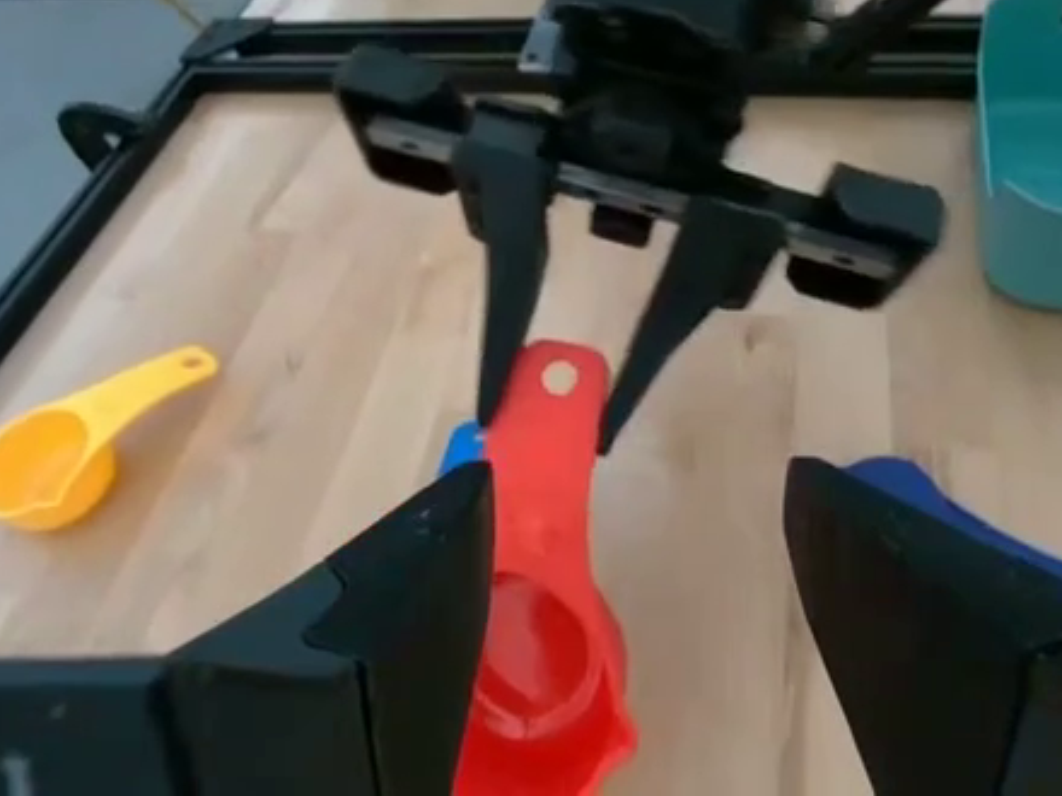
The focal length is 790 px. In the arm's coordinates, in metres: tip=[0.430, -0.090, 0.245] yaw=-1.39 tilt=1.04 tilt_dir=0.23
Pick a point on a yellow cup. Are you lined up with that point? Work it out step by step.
Yellow cup: pixel (42, 471)
Going straight down, the gripper lands: below the image
Gap right in the image ~ -0.320 m
Gap up in the image ~ 0.168 m
Image right, in the arm's axes = (cos(yaw), sin(yaw)) = (cos(-1.39), sin(-1.39)) = (0.180, -0.984)
Image up, in the arm's axes = (-sin(yaw), cos(yaw)) = (0.984, 0.180)
Move = gap right * image right + gap up * image up = -0.320 * (0.180, -0.984) + 0.168 * (0.984, 0.180) = (0.108, 0.345) m
Target = tip + move = (0.430, -0.090) + (0.108, 0.345) = (0.538, 0.255) m
Length of the move = sqrt(0.108**2 + 0.345**2) = 0.362 m
Lined up (within 0.02 m)? 0.362 >= 0.02, so no
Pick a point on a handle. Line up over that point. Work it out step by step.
Handle: pixel (117, 399)
Going straight down, the gripper lands: below the image
Gap right in the image ~ -0.278 m
Gap up in the image ~ 0.199 m
Image right, in the arm's axes = (cos(yaw), sin(yaw)) = (cos(-1.39), sin(-1.39)) = (0.180, -0.984)
Image up, in the arm's axes = (-sin(yaw), cos(yaw)) = (0.984, 0.180)
Move = gap right * image right + gap up * image up = -0.278 * (0.180, -0.984) + 0.199 * (0.984, 0.180) = (0.146, 0.309) m
Target = tip + move = (0.430, -0.090) + (0.146, 0.309) = (0.576, 0.219) m
Length of the move = sqrt(0.146**2 + 0.309**2) = 0.342 m
Already lined up (within 0.02 m)? 0.342 >= 0.02, so no
